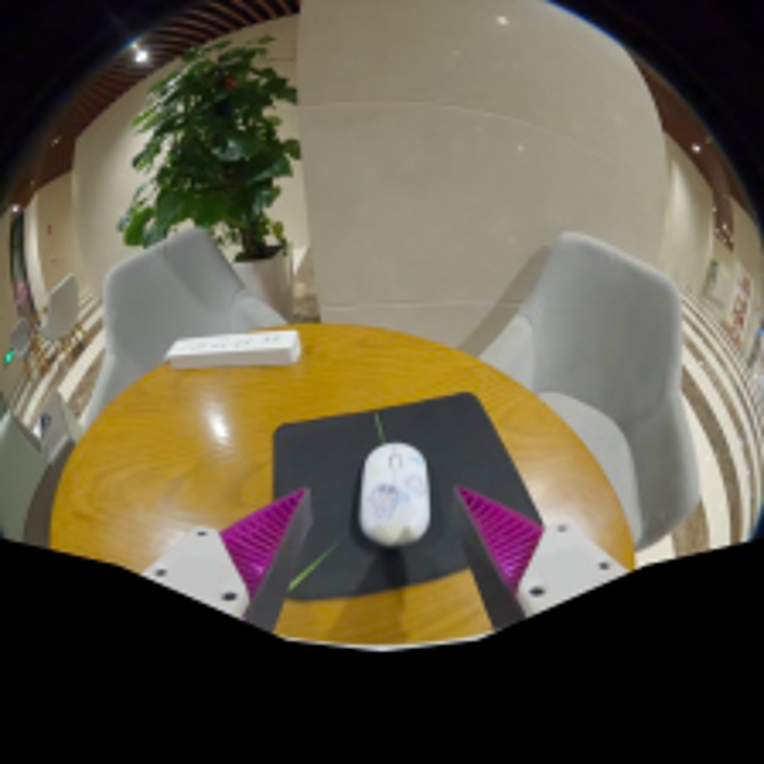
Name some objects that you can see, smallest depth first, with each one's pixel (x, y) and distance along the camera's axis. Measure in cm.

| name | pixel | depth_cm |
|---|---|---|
| white computer mouse | [393, 492] | 24.0 |
| black mouse pad | [458, 438] | 31.0 |
| white rectangular box | [267, 346] | 39.5 |
| gray chair | [168, 291] | 80.5 |
| white plant pot | [271, 281] | 153.7 |

